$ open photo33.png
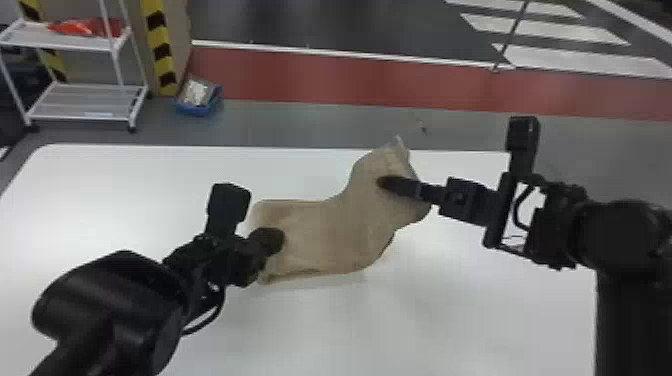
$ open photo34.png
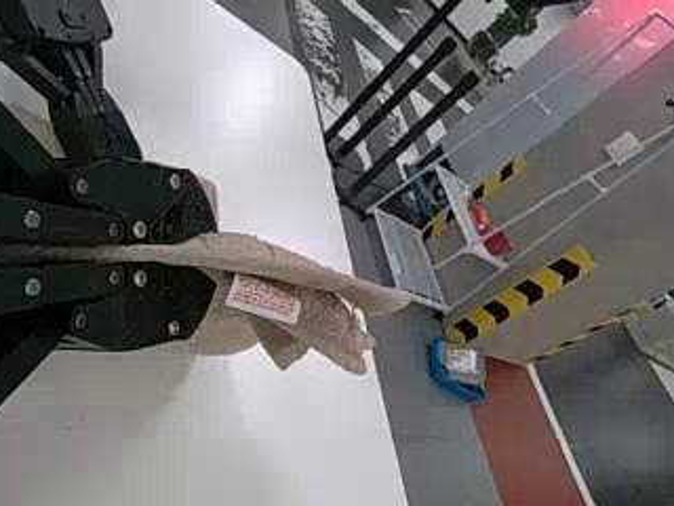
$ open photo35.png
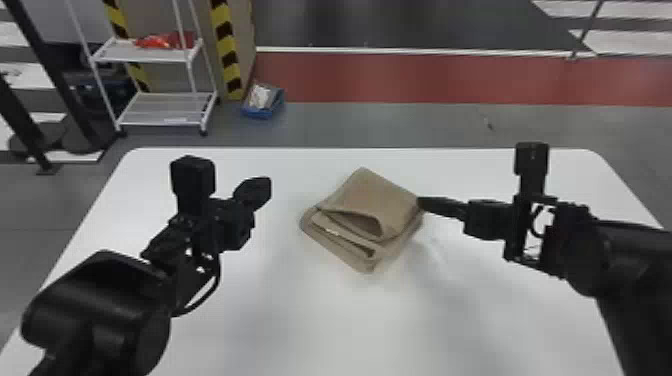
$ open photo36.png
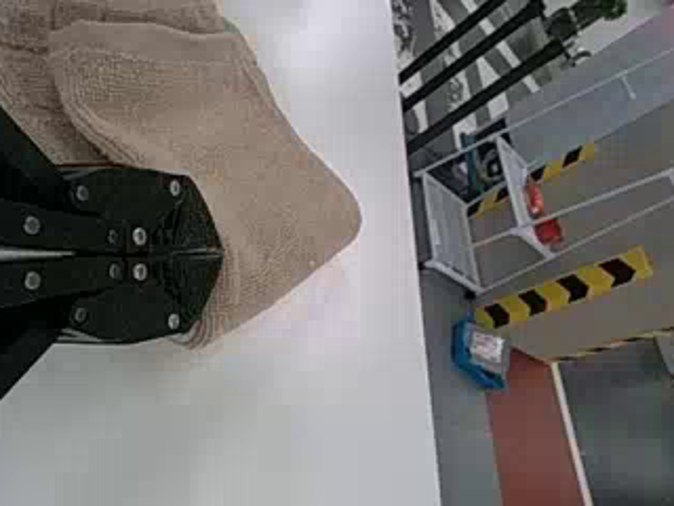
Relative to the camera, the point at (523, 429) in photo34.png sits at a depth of 234.3 cm.
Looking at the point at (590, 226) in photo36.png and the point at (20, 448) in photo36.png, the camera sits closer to the point at (20, 448) in photo36.png.
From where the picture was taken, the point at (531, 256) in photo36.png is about 206.2 cm away.
